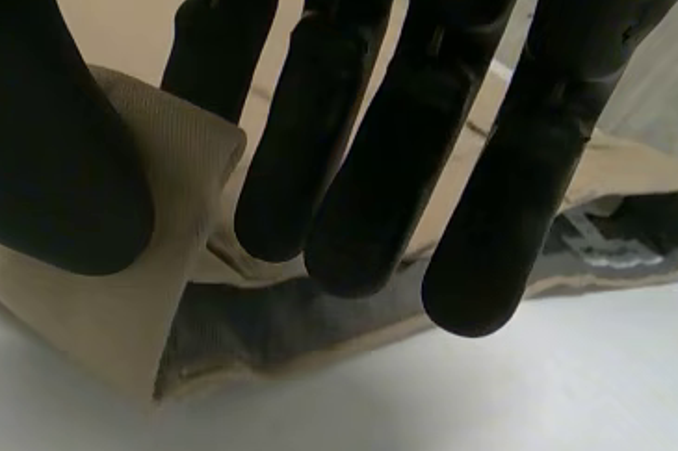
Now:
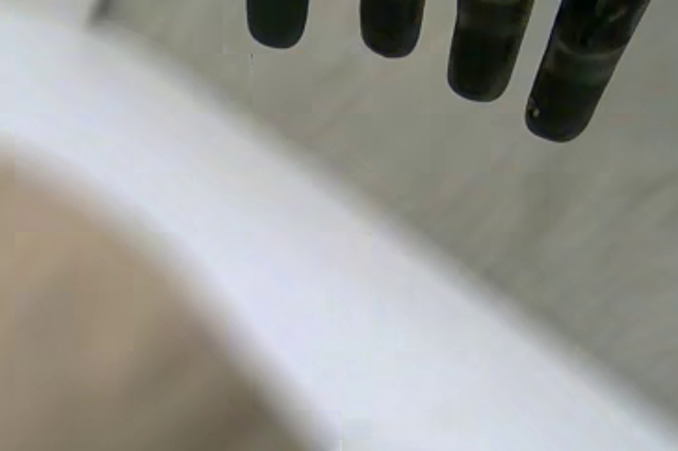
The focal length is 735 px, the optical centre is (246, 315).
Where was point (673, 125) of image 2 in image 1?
out of view
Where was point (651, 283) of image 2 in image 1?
out of view
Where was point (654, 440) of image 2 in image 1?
out of view
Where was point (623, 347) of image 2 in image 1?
out of view
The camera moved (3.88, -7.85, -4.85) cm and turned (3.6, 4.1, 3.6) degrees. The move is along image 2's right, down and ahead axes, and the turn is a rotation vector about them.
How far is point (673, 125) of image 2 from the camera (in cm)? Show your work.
Same point in image 1: out of view, so can't triangulate
Estimated depth ≈ 55.8 cm
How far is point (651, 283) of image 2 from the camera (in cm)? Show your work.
Same point in image 1: out of view, so can't triangulate
Estimated depth ≈ 58.3 cm
